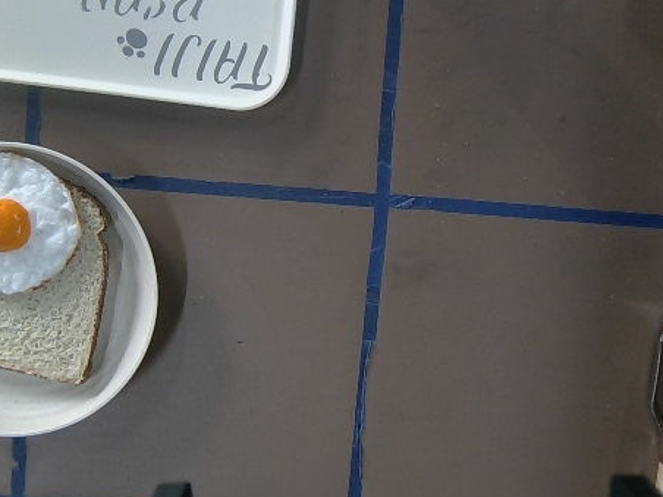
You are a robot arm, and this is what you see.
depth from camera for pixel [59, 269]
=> 18.1 inches, roughly.
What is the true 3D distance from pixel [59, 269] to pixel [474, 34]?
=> About 12.9 inches.
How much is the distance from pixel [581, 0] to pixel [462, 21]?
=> Close to 3.4 inches.
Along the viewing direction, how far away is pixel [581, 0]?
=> That's 18.5 inches.
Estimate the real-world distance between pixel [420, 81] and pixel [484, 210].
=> Roughly 4.0 inches in a straight line.
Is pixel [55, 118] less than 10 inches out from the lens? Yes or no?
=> No.
